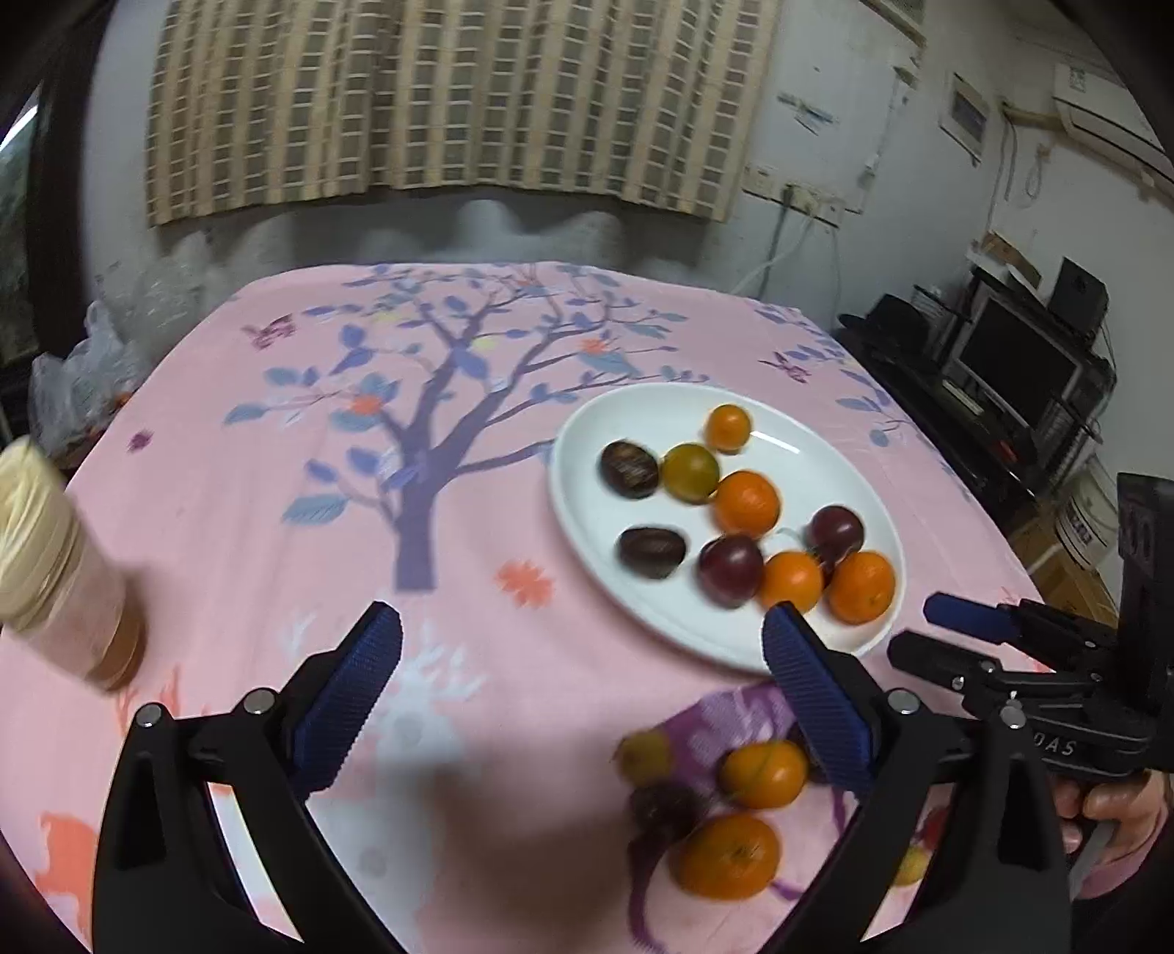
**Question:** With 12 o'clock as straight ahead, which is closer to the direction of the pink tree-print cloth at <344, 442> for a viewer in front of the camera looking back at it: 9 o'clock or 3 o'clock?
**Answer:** 3 o'clock

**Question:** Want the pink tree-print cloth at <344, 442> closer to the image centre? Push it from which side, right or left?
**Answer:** left

